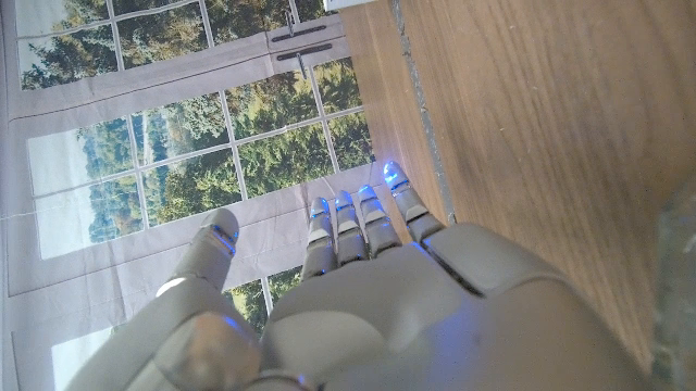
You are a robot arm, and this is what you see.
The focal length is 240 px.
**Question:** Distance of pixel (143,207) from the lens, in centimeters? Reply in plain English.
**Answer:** Pixel (143,207) lies at roughly 48 cm from the camera.

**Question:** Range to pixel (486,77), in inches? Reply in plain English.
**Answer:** From the viewpoint of this photo, pixel (486,77) is 6 in away.

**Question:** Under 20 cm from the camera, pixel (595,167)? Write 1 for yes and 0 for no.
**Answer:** 1

